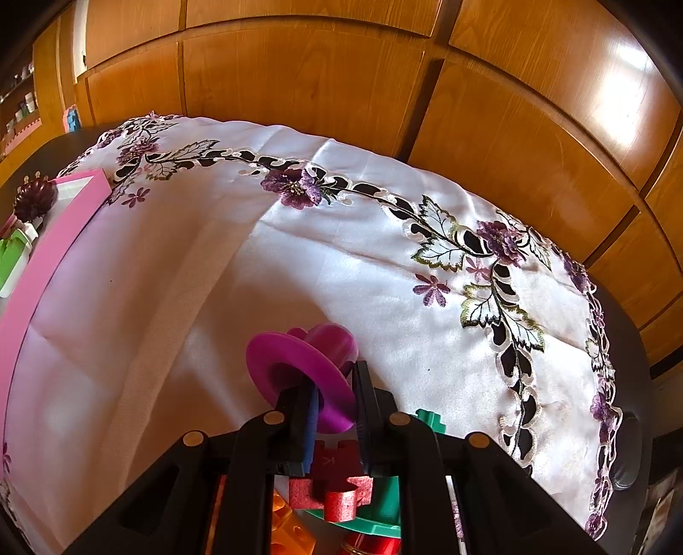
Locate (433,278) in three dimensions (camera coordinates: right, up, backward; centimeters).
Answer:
(7.2, 1.4, -18.5)

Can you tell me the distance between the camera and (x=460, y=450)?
2.57 inches

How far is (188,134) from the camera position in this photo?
0.248 m

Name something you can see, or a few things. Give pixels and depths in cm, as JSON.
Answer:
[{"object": "magenta spool", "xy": [299, 372], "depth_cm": 10.2}, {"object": "tablecloth", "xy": [256, 256], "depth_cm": 16.4}]

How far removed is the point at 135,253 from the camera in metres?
0.148

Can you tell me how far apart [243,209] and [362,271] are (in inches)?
4.02

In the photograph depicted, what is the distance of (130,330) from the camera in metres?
0.121

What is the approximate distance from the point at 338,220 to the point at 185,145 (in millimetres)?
216

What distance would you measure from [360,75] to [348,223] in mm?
225

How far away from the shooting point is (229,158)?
222 mm

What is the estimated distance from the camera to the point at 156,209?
0.172 m

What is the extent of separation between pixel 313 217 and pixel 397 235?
0.067 meters

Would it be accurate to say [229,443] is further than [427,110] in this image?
No

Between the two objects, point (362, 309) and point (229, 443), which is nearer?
point (229, 443)

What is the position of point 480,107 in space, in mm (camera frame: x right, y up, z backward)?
(177, 235, -222)

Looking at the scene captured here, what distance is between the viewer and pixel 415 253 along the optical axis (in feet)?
0.639

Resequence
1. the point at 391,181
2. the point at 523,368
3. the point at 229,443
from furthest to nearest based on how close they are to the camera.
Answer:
the point at 391,181 → the point at 523,368 → the point at 229,443

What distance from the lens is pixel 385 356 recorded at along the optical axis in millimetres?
148
